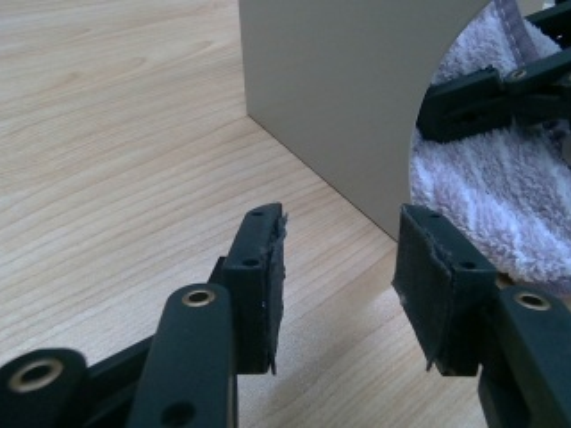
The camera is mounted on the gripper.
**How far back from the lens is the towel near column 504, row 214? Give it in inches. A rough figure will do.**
Close to 6 in.

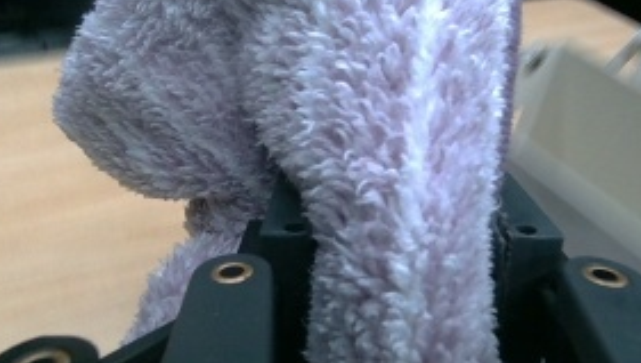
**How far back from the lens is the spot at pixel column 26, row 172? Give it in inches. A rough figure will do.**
Close to 13 in.

